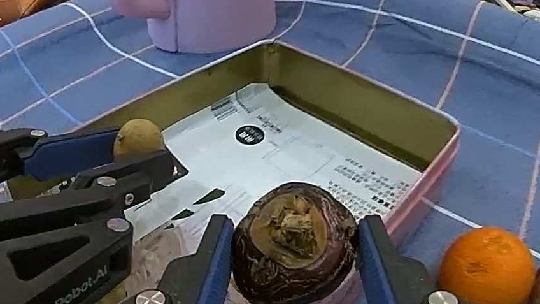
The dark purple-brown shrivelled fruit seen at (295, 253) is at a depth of 10.4 cm.
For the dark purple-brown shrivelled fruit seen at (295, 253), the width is 3.5 cm.
